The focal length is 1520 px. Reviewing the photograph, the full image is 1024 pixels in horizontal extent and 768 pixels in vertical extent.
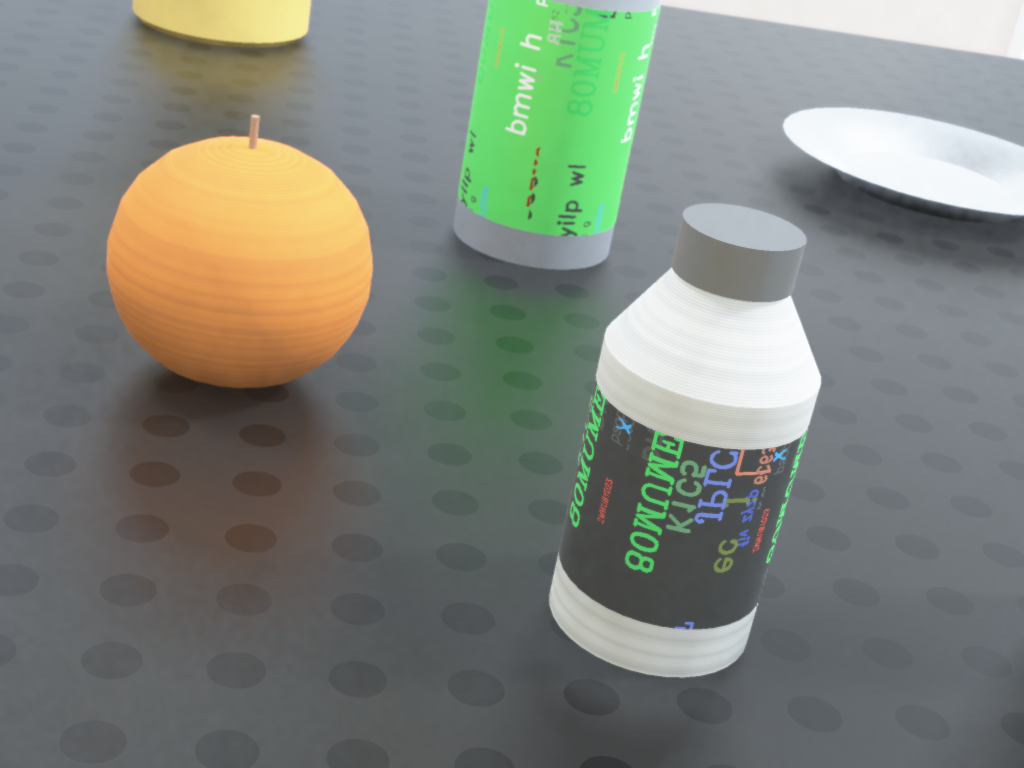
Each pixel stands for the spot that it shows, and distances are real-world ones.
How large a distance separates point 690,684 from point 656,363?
0.087m

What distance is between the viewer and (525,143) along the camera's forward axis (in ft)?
1.988

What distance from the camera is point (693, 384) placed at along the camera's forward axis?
355 millimetres

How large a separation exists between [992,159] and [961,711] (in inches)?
21.23

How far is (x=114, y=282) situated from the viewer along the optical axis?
46.3 centimetres

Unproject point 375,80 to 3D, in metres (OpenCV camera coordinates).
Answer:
(-0.075, -0.167, 0.839)

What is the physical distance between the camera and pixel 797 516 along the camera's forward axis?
47.5 cm

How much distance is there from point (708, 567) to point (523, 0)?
29.0cm

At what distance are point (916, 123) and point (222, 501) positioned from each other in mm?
593

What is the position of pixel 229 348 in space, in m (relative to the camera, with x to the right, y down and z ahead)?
(-0.084, -0.011, 0.454)

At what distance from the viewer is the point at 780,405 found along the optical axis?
0.358 metres

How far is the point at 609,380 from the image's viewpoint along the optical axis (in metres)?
0.370

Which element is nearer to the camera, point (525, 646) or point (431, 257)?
point (525, 646)

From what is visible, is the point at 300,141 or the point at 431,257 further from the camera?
the point at 300,141

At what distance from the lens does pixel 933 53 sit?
3.823 feet

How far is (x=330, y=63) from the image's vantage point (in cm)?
85.5

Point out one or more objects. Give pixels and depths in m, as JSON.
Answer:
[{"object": "bottle", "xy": [689, 451], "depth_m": 0.360}]

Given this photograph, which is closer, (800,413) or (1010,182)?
(800,413)
